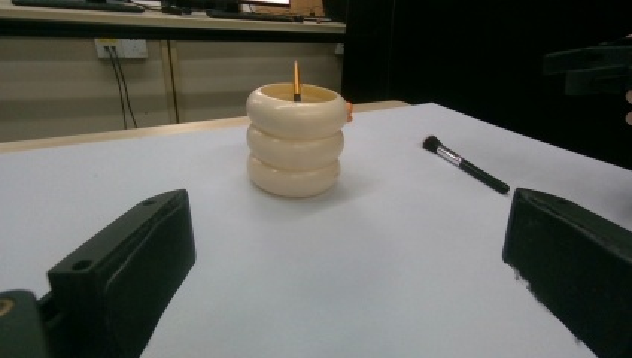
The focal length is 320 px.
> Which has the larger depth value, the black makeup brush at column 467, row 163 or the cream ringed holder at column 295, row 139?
The black makeup brush.
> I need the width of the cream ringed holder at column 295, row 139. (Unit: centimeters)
9.5 cm.
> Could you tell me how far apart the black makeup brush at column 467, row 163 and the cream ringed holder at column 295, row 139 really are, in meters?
0.256 m.
